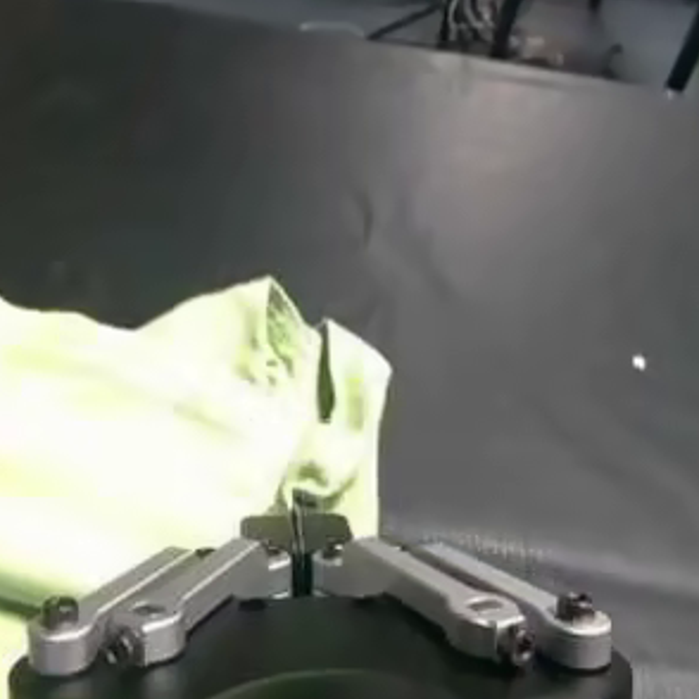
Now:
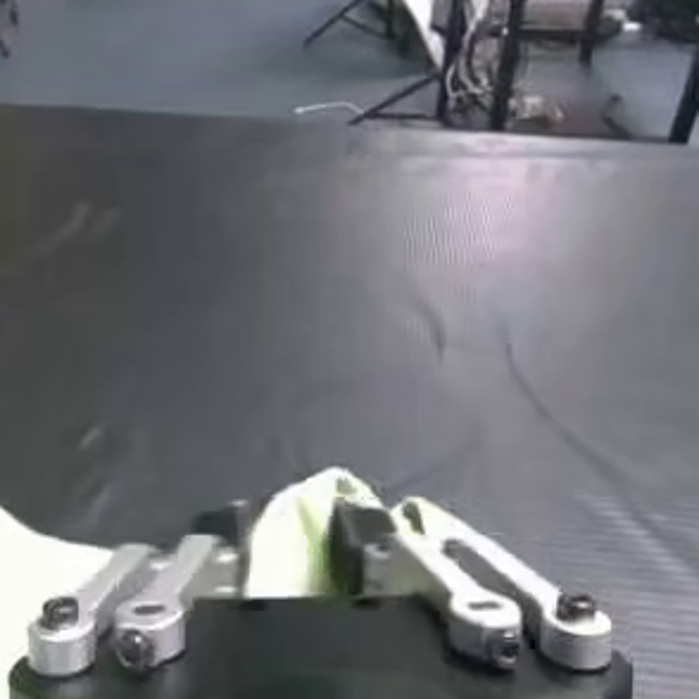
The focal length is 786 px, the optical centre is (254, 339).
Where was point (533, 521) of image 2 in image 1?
[420, 370]
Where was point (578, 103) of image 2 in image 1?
[580, 49]
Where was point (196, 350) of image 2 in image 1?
[159, 213]
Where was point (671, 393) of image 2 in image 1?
[558, 286]
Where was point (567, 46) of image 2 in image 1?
out of view
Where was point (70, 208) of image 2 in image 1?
[59, 82]
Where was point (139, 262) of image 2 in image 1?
[117, 135]
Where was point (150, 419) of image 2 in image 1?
[113, 264]
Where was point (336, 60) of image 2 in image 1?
out of view
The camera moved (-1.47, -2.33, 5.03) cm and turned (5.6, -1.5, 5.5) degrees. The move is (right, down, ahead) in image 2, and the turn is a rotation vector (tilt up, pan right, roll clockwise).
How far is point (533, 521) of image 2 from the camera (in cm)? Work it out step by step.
In image 1: (420, 370)
Lens distortion: small
With the camera's turn undone = (420, 370) rotated by (-5.6, 1.5, -5.5) degrees = (449, 430)
Disparity in y = 430 − 521 = -91 px
Pixels from centre = 430 − 339 = 91 px
Depth = (focal length × move down − pixels from centre × move ahead) / disparity = (786 × (-2.33) − 91 × 5.03) / (-91) = (-1831.38 − 457.73) / (-91) = -2289.11 / (-91) = 25.2 cm
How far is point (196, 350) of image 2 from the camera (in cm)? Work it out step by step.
In image 1: (159, 213)
Lens distortion: small
With the camera's turn undone = (159, 213) rotated by (-5.6, 1.5, -5.5) degrees = (173, 300)
Disparity in y = 300 − 350 = -50 px
Pixels from centre = 300 − 339 = -39 px
Depth = (focal length × move down − pixels from centre × move ahead) / disparity = (786 × (-2.33) − (-39) × 5.03) / (-50) = (-1831.38 − (-196.17)) / (-50) = -1635.21 / (-50) = 32.7 cm
